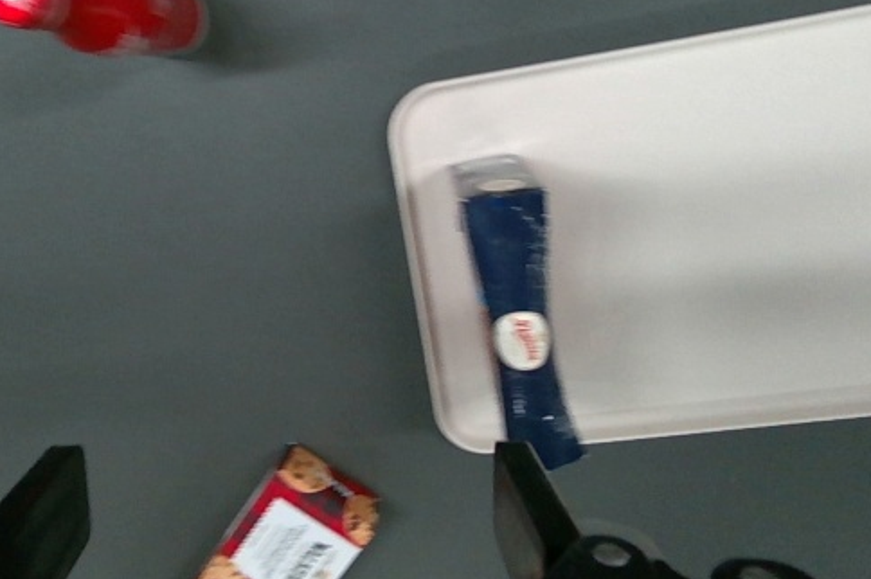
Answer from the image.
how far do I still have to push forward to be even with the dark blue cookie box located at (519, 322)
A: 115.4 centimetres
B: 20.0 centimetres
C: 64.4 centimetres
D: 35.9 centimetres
B
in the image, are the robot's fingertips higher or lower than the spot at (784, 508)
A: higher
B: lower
A
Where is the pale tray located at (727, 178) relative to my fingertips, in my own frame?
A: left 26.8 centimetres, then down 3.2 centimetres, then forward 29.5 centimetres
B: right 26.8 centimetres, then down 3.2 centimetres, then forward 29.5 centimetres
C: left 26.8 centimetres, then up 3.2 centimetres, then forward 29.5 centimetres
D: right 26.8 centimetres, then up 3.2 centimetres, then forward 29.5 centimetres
D
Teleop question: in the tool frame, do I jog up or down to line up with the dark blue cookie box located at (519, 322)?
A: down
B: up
A
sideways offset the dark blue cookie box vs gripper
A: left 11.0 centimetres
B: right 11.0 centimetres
B
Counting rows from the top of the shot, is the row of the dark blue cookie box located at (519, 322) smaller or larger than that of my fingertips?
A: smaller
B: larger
A
